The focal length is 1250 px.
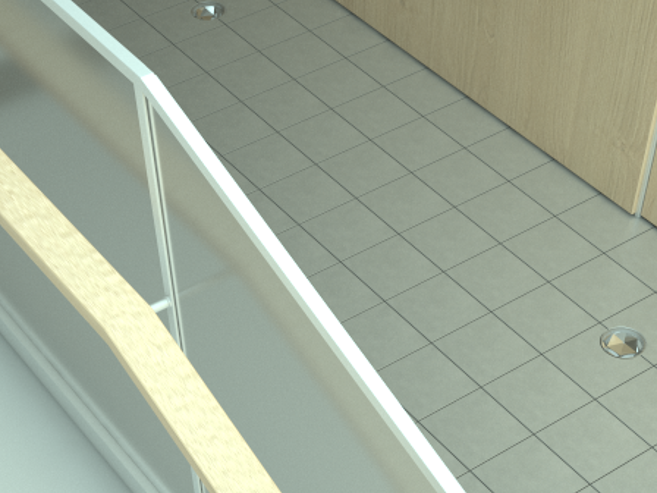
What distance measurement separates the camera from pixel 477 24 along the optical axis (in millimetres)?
6434

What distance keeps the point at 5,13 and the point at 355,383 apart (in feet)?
3.04

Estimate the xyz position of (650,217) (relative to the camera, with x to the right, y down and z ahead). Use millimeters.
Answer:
(1442, -111, 5880)

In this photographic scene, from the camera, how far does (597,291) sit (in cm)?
555

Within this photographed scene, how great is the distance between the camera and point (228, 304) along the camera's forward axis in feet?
6.01

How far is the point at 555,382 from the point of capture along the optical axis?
201 inches

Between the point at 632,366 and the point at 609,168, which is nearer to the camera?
the point at 632,366

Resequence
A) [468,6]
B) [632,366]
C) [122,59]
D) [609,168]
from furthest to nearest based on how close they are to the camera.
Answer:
[468,6] → [609,168] → [632,366] → [122,59]

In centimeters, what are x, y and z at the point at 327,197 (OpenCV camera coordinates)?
(0, -21, 608)

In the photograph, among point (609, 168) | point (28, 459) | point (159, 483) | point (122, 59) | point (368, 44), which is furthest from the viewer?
point (368, 44)

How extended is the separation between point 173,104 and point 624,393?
366 cm

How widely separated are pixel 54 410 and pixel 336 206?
333 cm

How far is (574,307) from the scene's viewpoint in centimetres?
547

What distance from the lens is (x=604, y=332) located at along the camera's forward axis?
5345mm

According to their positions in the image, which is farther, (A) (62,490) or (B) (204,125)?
(B) (204,125)

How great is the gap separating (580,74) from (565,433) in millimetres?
1774

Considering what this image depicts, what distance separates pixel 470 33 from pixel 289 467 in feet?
15.9

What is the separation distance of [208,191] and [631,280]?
4135mm

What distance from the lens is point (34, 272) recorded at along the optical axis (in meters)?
2.62

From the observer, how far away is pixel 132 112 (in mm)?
1854

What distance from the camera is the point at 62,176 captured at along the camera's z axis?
2.23m

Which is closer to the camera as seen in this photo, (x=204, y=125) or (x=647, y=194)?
(x=647, y=194)

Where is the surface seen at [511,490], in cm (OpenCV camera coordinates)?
(69, 89, 466)
